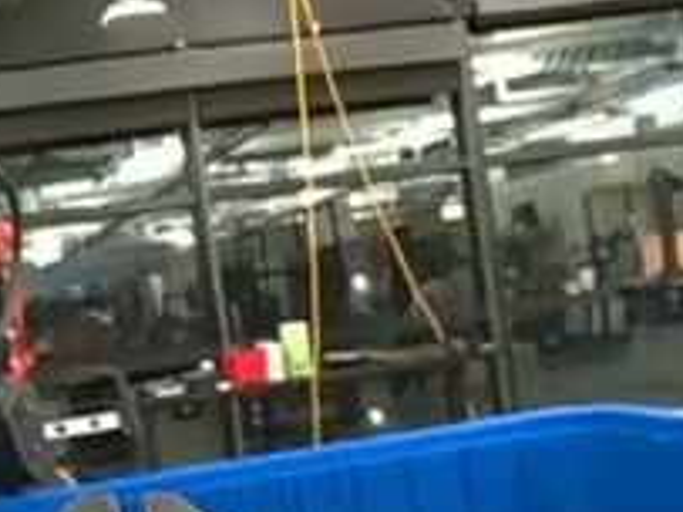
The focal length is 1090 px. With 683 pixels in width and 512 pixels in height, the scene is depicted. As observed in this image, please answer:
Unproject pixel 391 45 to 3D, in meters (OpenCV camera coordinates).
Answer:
(0.187, -0.913, 5.105)

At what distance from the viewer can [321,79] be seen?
5.00 meters

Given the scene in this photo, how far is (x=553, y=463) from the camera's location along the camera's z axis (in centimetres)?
65.7

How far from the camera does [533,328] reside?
5108 millimetres

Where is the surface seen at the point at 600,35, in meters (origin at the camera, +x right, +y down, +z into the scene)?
(1.085, -0.959, 5.389)

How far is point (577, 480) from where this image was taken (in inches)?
25.68

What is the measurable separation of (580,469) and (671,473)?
2.76 inches

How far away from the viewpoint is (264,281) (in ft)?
15.81

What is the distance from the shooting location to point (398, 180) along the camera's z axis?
5.06 meters

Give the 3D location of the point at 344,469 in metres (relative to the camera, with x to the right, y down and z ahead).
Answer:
(0.001, 0.117, 0.616)

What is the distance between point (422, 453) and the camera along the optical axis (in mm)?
635

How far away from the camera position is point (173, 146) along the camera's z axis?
4.77 m

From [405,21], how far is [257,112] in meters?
0.78

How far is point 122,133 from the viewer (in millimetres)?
4703
